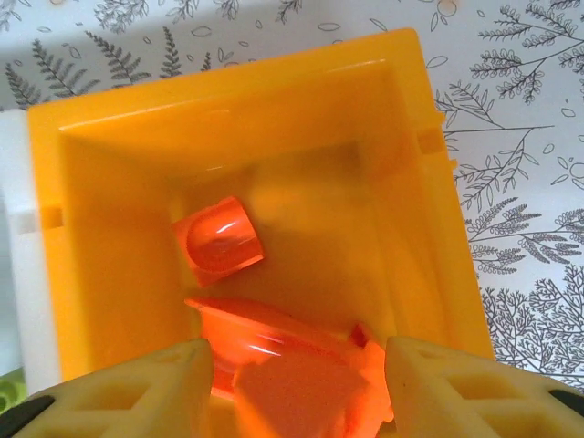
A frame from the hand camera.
Operator: Does moving the orange bin seen at (91, 229) to the image centre require decreasing its x-coordinate?
A. yes
B. no
Robot: B.
Operator: Which half of the picture would contain the part of the orange bin seen at (91, 229), left or right, after a flip that keeps the top and bottom edges where they are?
A. left
B. right
Robot: B.
